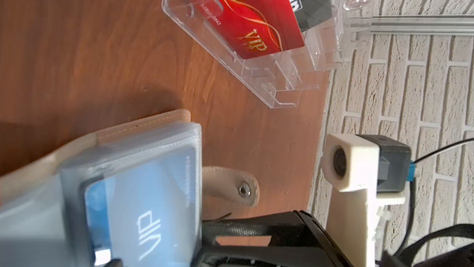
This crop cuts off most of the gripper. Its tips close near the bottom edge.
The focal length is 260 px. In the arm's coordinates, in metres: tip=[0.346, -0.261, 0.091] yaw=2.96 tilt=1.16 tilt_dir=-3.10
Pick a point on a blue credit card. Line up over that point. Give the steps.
Blue credit card: pixel (146, 225)
Spot straight below the gripper: (149, 227)
Error right in the picture ≈ -0.001 m
Error up in the picture ≈ 0.002 m
Picture right, in the arm's axes = (cos(yaw), sin(yaw)) = (cos(2.96), sin(2.96)) = (-0.984, 0.181)
Picture up, in the arm's axes = (-sin(yaw), cos(yaw)) = (-0.181, -0.984)
Move = error right × picture right + error up × picture up = -0.001 × (-0.984, 0.181) + 0.002 × (-0.181, -0.984) = (0.001, -0.002) m
Target = tip + move = (0.346, -0.261) + (0.001, -0.002) = (0.347, -0.263) m
Distance to move = √(0.001² + (-0.002)²) = 0.002 m
Lined up to begin with (within 0.02 m)? 0.002 < 0.02, so yes
